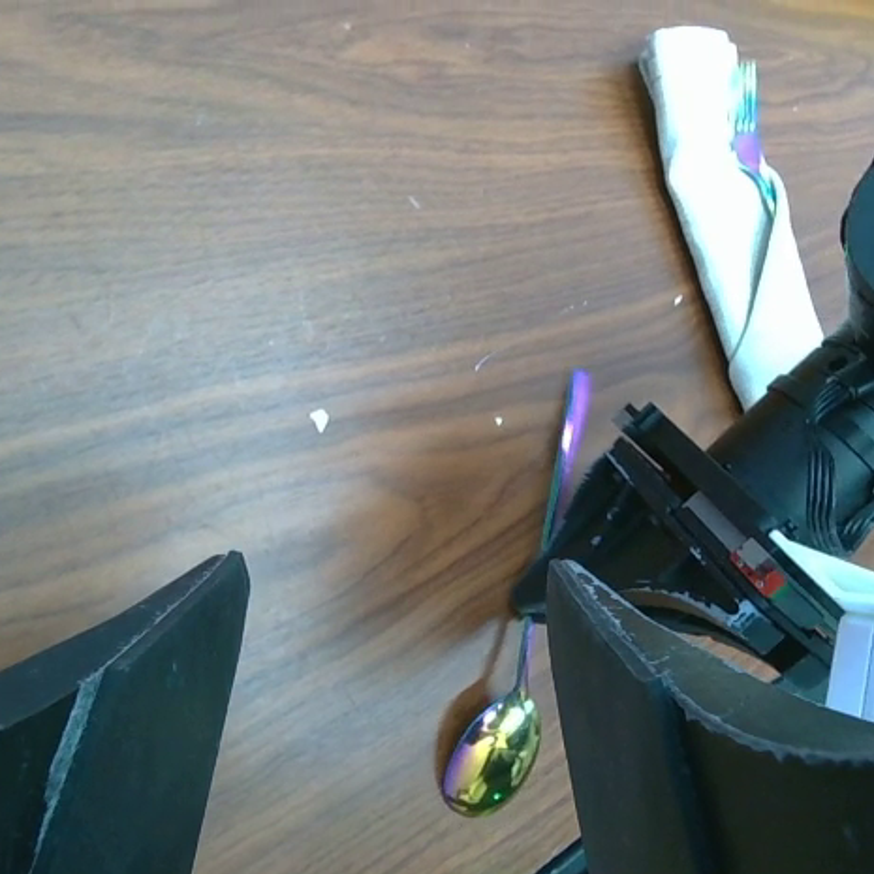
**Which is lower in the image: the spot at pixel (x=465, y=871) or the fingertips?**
The spot at pixel (x=465, y=871) is lower in the image.

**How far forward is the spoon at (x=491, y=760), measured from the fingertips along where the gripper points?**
That'd be 2.5 cm.

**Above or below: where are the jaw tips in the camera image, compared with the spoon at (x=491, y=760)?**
In the camera image, the jaw tips are above the spoon at (x=491, y=760).

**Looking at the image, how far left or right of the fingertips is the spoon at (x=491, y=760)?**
Roughly 3.1 cm to the right for the spoon at (x=491, y=760).

